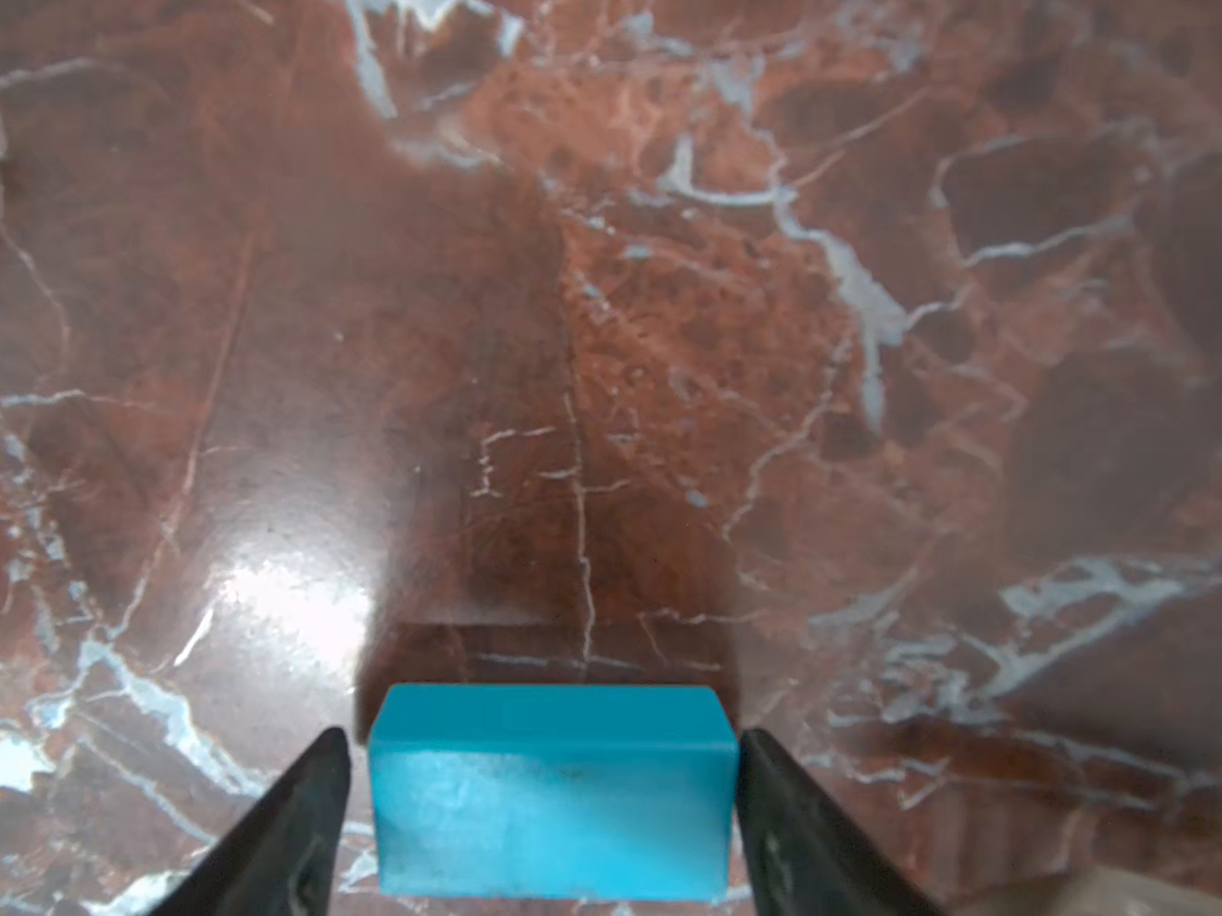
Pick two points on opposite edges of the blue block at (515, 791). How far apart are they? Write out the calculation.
Real span: about 5.9 cm
Endpoints: (373, 790), (734, 794)
Apparent span = sqrt((734 - 373)^2 + (794 - 790)^2) = 361 px
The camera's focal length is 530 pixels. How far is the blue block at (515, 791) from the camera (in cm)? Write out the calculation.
Distance = focal length * real span / apparent span = 530 * 5.9 / 361 = 8.7 cm
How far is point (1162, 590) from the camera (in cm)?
9.2
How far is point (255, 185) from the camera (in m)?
0.08
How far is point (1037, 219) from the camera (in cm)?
7.9
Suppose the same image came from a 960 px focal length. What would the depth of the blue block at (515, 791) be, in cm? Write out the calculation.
Distance = focal length * real span / apparent span = 960 * 5.9 / 361 = 15.7 cm
